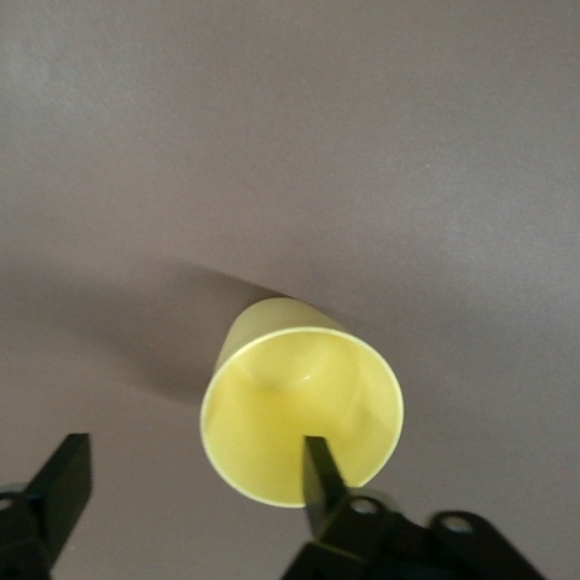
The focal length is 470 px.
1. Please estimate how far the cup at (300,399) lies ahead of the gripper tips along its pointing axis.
Still 8.7 centimeters.
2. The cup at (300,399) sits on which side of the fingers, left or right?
Should be right.
